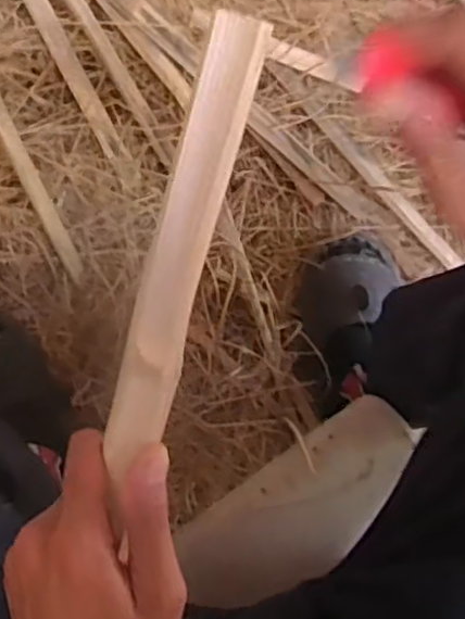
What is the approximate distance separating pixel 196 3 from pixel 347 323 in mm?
449

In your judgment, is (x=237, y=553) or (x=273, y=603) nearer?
(x=273, y=603)

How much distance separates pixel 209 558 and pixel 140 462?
0.416 metres

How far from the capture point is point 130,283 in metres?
0.899

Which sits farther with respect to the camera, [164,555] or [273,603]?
[273,603]

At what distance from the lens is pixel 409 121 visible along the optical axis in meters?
0.268

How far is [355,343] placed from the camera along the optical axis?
0.875 m

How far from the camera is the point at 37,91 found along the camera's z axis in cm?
83.2

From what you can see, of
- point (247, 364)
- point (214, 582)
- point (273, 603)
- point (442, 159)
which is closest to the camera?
point (442, 159)

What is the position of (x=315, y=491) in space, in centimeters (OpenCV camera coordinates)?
(7.9, 17.4, 71.5)

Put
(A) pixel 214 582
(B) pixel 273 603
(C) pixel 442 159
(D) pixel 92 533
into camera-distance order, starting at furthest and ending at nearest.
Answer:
1. (A) pixel 214 582
2. (B) pixel 273 603
3. (D) pixel 92 533
4. (C) pixel 442 159

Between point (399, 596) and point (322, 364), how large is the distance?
367 mm

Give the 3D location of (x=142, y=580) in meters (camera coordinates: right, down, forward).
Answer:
(-0.040, 0.120, 0.326)

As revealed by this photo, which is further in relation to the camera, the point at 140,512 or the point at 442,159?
the point at 140,512

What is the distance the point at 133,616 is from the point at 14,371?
0.583 m

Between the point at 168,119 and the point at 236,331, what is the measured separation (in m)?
0.275

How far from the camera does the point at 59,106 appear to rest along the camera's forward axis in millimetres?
843

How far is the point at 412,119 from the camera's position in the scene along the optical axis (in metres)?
0.268

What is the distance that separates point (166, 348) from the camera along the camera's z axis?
1.054ft

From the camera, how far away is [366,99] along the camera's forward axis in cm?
26.7

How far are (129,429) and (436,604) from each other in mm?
328

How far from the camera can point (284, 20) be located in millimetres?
990

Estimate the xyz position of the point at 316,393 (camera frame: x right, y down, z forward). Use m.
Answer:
(0.101, 0.102, 0.903)
